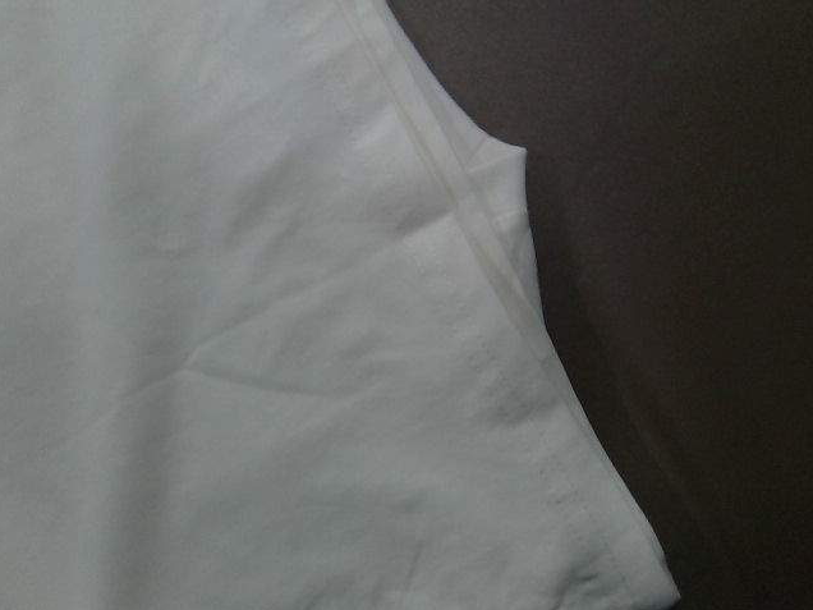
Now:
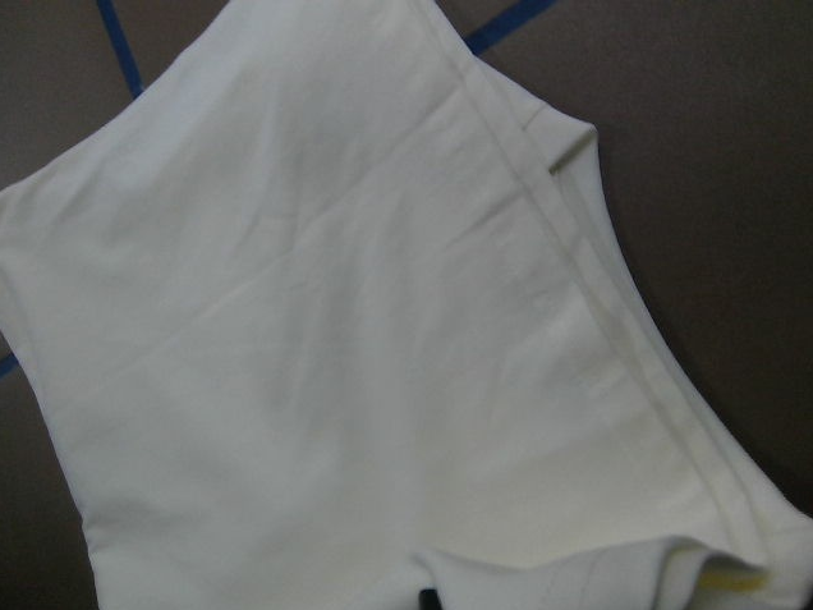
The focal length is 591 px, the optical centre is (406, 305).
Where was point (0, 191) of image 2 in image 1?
out of view
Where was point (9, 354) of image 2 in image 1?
out of view
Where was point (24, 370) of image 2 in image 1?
out of view
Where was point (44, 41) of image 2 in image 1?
out of view
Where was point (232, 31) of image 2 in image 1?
out of view
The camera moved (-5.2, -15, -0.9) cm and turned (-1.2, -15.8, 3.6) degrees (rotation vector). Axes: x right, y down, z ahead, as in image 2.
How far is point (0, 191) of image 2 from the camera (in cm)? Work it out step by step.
In image 1: out of view, so can't triangulate
Depth by eye ≈ 36.8 cm
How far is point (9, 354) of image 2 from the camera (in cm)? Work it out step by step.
In image 1: out of view, so can't triangulate
Depth by eye ≈ 36.4 cm
